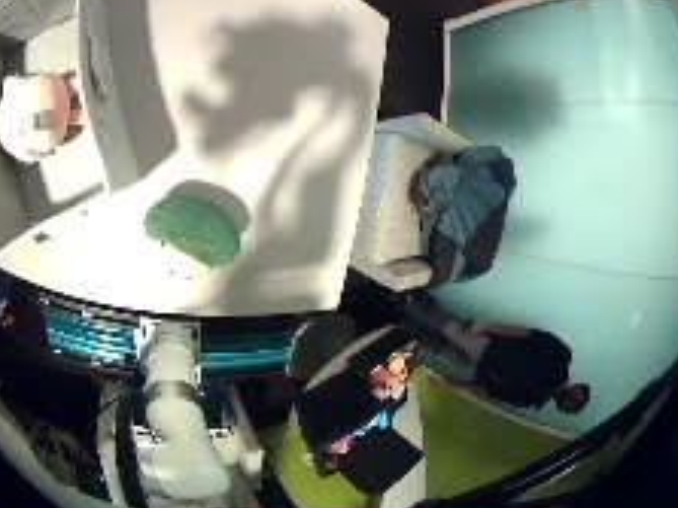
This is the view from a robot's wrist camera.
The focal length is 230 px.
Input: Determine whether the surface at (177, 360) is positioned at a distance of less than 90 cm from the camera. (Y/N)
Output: Y
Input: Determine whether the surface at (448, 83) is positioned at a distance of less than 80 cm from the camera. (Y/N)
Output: N
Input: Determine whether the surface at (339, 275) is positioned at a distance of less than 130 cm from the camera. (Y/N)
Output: Y
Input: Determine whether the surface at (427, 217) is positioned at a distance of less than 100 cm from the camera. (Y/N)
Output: N
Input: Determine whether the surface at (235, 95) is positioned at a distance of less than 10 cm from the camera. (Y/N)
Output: N
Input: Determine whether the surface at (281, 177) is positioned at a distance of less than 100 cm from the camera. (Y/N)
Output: Y
